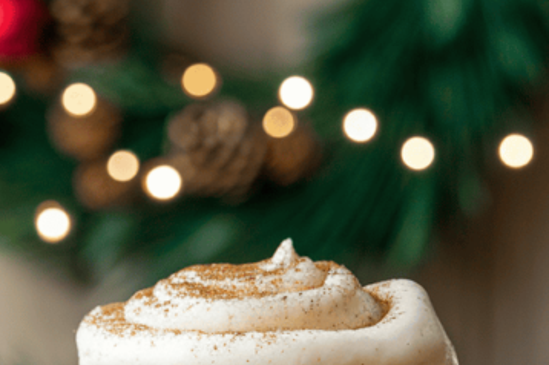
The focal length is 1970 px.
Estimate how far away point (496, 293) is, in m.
0.85
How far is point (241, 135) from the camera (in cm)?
75.4
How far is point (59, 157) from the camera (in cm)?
80.0
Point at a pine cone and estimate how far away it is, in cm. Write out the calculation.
Location: (216, 149)
Edges: (195, 100), (241, 200)
Size in pixels = sqrt((241 - 195)^2 + (200 - 100)^2) = 110 px
True size: about 4.3 cm
Distance from the camera = focal length * true size / size in pixels = 1970 * 4.3 / 110 = 77.0 cm
